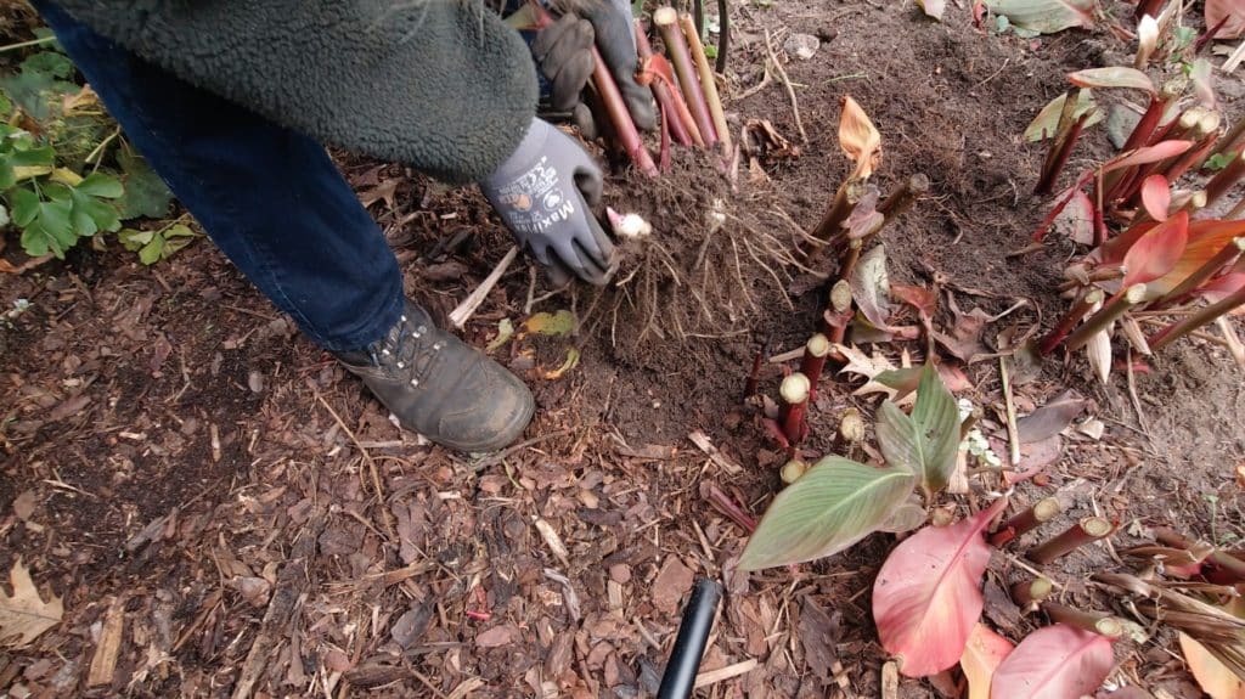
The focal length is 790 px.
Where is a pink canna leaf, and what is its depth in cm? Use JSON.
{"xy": [934, 593], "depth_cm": 79.0}
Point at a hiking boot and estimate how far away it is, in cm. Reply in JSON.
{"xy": [444, 385], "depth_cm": 96.0}
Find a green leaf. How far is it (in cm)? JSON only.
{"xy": [826, 513], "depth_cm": 73.4}
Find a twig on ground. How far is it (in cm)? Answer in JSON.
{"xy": [370, 468], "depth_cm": 96.6}
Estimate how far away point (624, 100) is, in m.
0.920
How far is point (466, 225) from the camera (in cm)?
113.9
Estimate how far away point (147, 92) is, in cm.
64.7
